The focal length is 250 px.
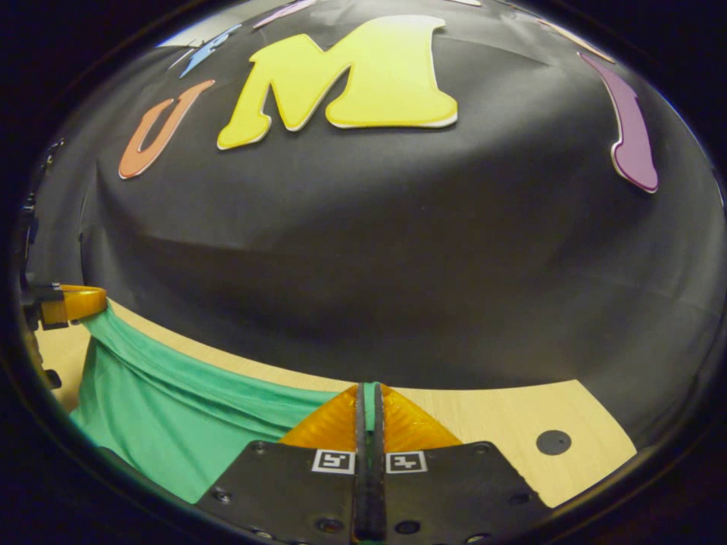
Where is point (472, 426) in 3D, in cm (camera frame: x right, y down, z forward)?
(12.7, 20.6, 20.9)

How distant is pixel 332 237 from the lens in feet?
0.821

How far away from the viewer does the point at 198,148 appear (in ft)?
0.888

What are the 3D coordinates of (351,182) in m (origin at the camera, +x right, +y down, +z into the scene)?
(-0.013, -0.103, 0.229)

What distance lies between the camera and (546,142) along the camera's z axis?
0.165 metres

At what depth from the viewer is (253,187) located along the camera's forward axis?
25.6cm

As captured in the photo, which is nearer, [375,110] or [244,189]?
[375,110]

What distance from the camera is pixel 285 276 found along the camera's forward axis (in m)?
0.278

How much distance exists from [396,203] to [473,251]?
0.097m

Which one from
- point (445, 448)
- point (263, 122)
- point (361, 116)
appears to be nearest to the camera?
point (445, 448)

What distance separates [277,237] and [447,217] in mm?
185

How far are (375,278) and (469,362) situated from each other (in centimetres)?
17.6

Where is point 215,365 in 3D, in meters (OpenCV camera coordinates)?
(-0.223, 0.154, 0.287)

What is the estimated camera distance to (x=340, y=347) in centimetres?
30.0

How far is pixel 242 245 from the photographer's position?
27.5cm

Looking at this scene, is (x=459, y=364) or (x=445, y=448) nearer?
(x=445, y=448)

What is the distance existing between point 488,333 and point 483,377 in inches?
3.37

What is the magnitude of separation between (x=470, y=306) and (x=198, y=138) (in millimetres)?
495

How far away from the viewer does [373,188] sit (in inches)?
8.91

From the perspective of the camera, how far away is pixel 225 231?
0.276m

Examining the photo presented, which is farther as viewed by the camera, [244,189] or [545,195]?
[244,189]

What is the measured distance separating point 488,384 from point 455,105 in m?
0.405

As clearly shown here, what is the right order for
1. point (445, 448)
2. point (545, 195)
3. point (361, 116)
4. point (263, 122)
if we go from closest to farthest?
point (445, 448) → point (545, 195) → point (361, 116) → point (263, 122)
